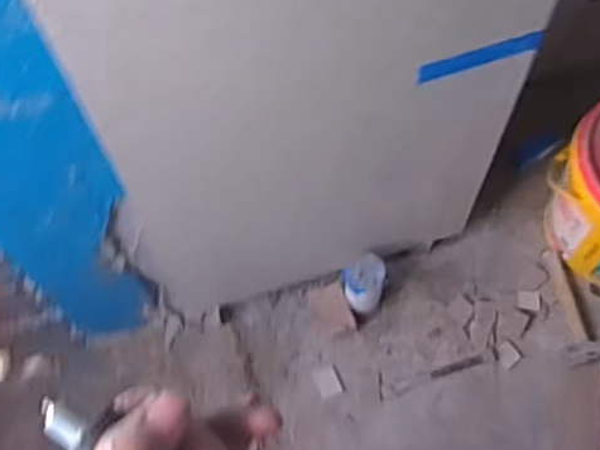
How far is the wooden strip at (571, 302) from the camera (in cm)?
163.6
